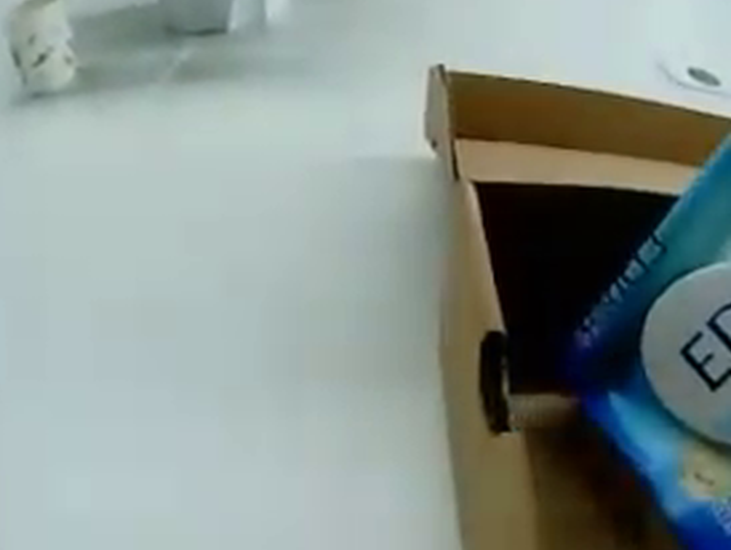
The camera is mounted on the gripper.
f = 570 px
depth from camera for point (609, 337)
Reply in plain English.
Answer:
16.5 cm.
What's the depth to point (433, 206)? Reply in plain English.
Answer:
About 30.9 cm from the camera.
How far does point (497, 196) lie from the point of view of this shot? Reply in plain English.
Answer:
That's 18.0 cm.
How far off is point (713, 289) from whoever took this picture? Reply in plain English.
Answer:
Roughly 13.8 cm from the viewpoint.
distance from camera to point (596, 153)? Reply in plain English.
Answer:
I'd say 31.7 cm.
